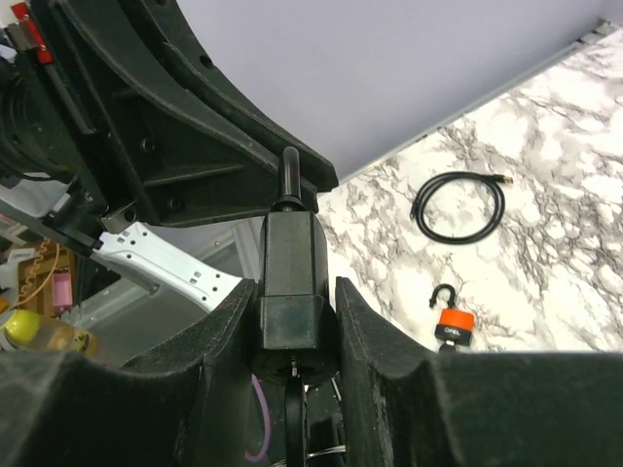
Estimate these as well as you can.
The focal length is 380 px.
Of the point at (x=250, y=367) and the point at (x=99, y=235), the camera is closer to the point at (x=250, y=367).
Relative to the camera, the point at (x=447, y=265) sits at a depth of 0.580 m.
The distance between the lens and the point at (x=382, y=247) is 0.645 m.
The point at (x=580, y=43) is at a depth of 0.713 m.
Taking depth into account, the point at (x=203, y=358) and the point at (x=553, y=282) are 0.552 m apart.
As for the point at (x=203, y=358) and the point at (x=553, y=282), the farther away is the point at (x=553, y=282).
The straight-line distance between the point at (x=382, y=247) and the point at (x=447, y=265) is 0.112 m.
